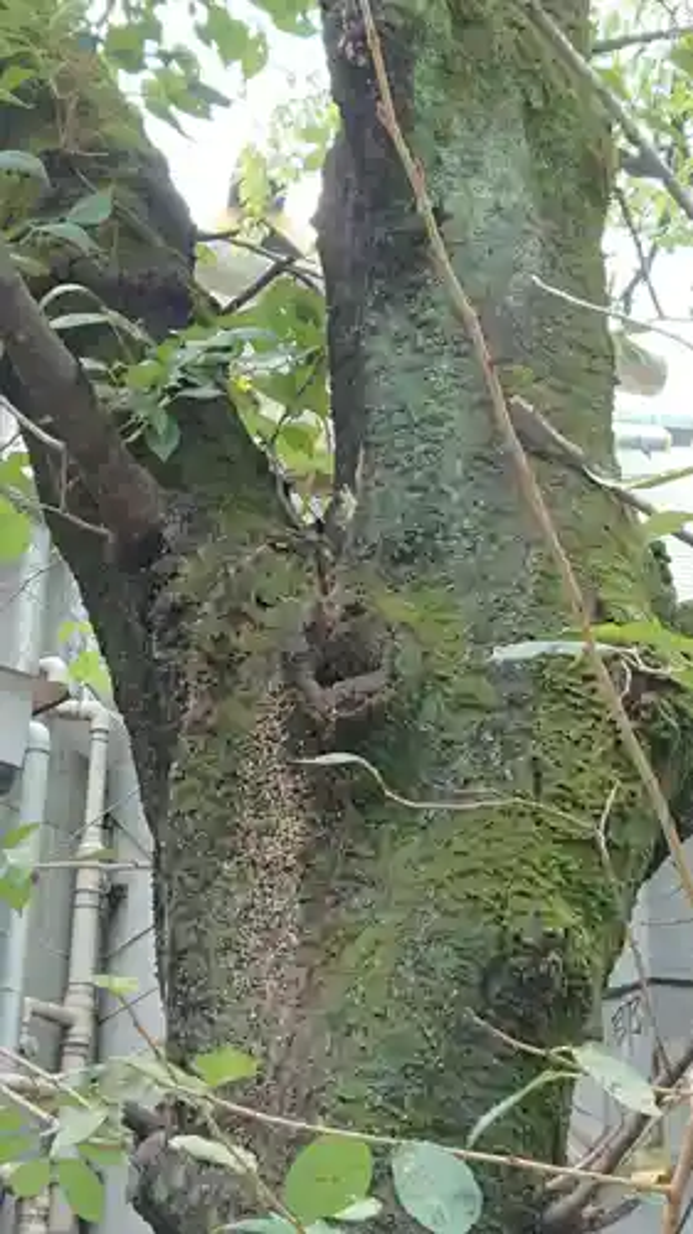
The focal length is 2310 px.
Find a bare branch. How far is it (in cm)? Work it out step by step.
Position in the image: (639, 255)
Edges: (617, 186), (657, 314)
Span in the image = sqrt((657 - 617)**2 + (314 - 186)**2) = 134 px
Physical span ~ 14.5 cm
Distance from the camera = focal length * physical span / span in the image = 2310 * 14.5 / 134 = 250.0 cm
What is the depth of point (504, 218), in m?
2.331
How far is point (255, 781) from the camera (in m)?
2.092
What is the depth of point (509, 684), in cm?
205.1
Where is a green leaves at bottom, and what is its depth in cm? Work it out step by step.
Position in the image: (329, 1178)
Edges: (292, 1210), (366, 1143)
Span in the image = sqrt((366 - 292)**2 + (1210 - 1143)**2) = 100 px
Physical span ~ 6.0 cm
Distance from the camera = focal length * physical span / span in the image = 2310 * 6.0 / 100 = 138.6 cm
